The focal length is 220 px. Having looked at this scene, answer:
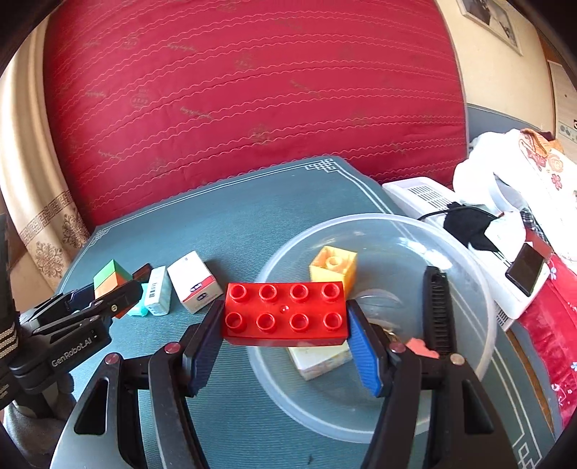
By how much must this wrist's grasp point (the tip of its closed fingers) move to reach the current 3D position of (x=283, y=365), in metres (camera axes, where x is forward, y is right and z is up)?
(0.026, -0.003, -0.056)

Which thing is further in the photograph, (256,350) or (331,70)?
(331,70)

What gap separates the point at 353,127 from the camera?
596mm

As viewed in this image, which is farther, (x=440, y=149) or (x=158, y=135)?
(x=440, y=149)

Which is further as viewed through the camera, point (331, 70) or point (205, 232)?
point (331, 70)

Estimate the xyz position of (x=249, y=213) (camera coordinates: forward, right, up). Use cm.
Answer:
(38.6, -6.3, 5.8)

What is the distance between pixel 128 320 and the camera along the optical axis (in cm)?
23.8

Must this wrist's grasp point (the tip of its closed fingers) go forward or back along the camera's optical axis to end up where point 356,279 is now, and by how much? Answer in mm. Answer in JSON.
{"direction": "forward", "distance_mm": 94}

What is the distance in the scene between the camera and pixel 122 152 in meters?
0.495

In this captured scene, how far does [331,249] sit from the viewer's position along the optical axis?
0.206 metres

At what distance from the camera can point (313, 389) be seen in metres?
0.149

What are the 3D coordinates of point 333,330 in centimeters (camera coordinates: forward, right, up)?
(10.0, 2.3, -4.0)

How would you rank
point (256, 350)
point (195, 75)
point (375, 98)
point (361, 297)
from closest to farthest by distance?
point (256, 350)
point (361, 297)
point (195, 75)
point (375, 98)

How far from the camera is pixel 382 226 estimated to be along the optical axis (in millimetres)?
236

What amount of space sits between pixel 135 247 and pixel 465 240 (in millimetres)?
690

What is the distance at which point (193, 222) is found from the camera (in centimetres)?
40.4

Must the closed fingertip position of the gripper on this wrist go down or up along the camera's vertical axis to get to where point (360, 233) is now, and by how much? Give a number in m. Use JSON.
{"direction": "up", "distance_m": 0.051}

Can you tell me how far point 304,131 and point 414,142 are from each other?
425 mm

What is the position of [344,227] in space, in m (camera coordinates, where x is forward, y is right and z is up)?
(0.243, 0.067, 0.021)

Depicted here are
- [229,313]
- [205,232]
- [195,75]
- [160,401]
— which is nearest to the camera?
[160,401]

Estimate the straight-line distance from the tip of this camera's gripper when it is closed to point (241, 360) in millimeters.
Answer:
96

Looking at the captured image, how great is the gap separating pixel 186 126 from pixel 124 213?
0.347m

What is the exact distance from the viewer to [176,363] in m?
0.067

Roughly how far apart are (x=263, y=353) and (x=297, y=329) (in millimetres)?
74

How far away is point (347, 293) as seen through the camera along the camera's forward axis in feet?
0.672

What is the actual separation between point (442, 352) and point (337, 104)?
662mm

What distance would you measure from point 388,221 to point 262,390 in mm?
214
